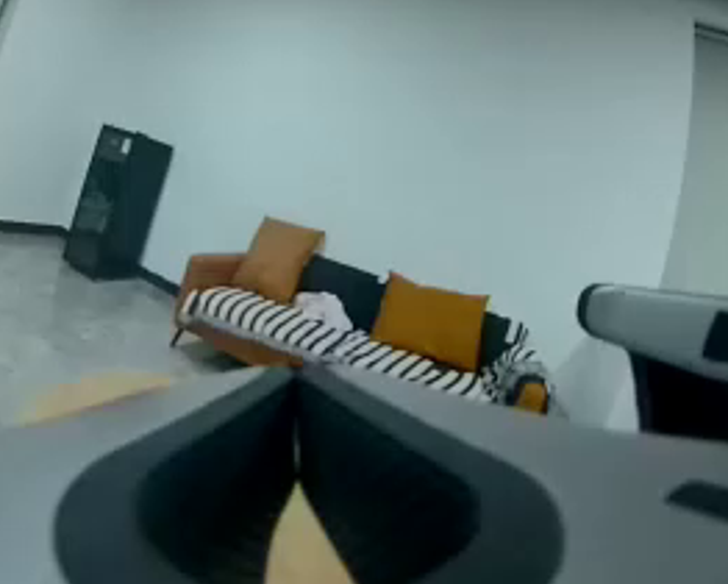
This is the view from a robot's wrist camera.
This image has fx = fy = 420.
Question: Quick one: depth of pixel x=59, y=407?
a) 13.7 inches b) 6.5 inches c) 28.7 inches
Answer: c

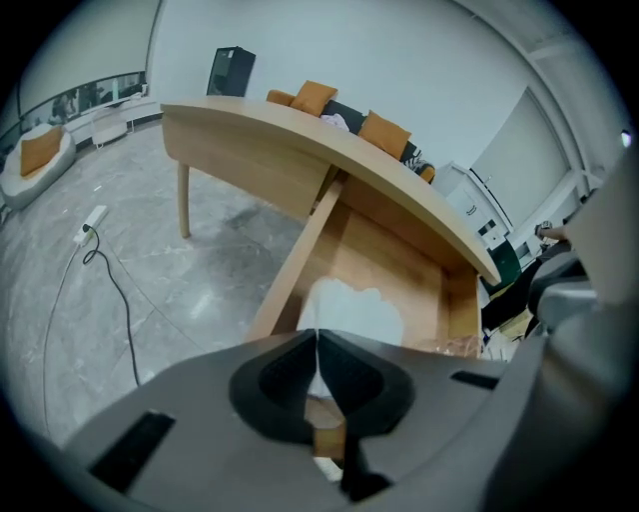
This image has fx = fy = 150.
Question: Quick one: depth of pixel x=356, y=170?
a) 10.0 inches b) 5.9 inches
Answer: b

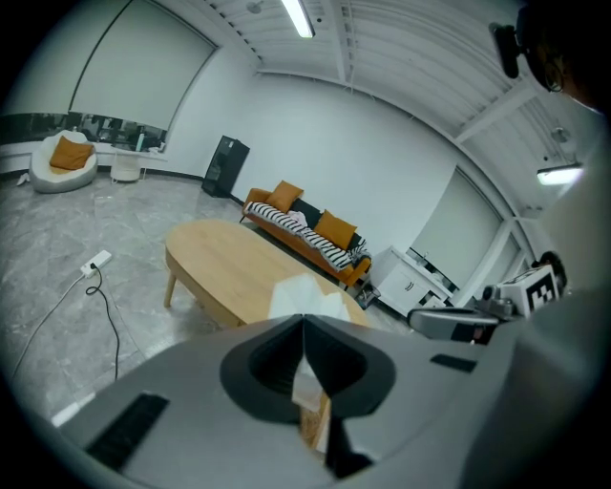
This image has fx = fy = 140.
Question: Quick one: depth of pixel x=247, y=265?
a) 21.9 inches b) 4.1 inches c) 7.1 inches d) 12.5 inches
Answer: a

